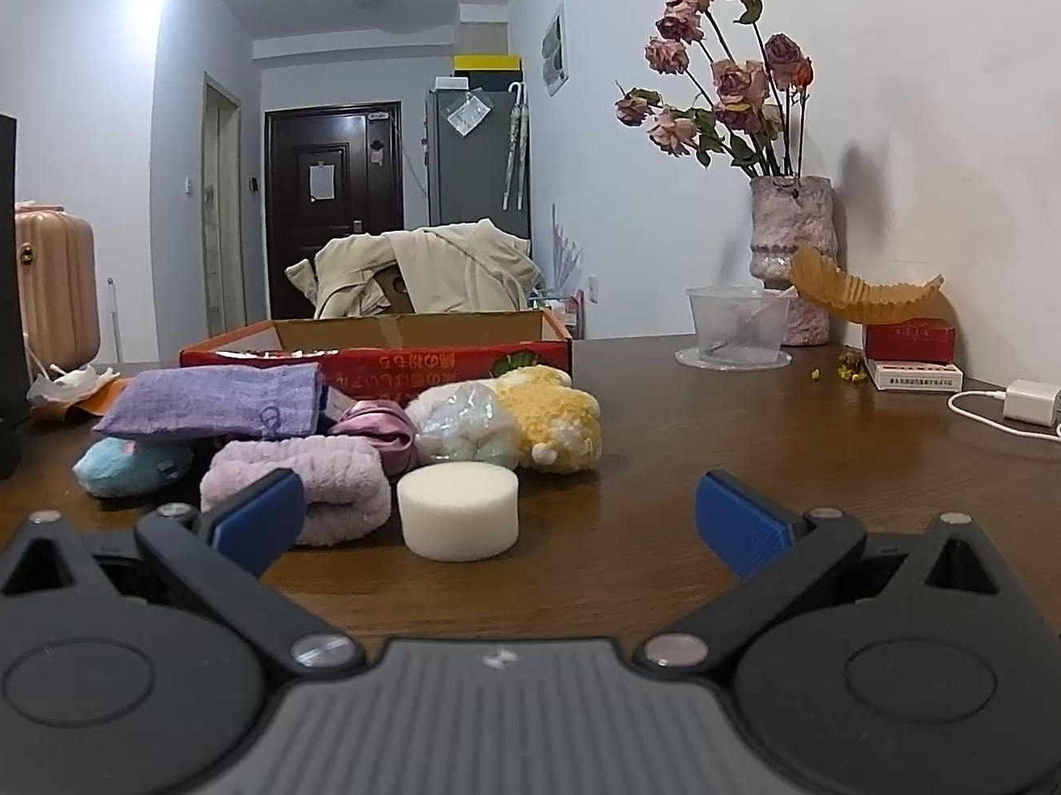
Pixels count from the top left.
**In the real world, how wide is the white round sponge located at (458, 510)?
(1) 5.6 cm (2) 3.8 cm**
1

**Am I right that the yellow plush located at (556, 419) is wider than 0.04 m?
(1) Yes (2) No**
1

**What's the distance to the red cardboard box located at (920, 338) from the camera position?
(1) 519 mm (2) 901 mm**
1

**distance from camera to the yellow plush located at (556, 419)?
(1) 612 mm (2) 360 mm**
2

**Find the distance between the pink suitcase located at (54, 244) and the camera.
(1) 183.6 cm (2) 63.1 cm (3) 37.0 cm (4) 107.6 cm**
2

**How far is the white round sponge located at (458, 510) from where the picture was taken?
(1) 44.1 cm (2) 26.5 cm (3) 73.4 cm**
2

